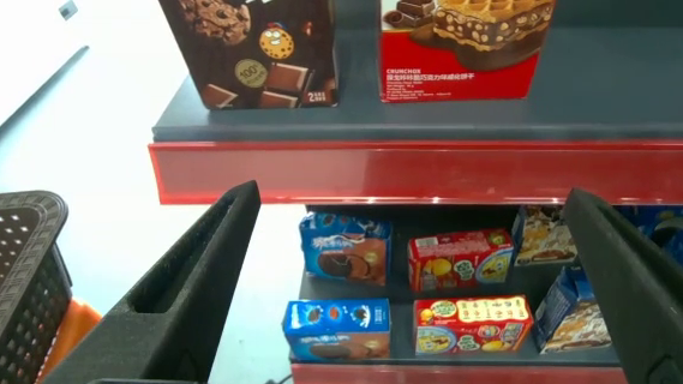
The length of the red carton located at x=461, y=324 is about 145mm.
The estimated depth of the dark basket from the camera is 247mm.
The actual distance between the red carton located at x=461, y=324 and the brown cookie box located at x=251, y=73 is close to 382mm.
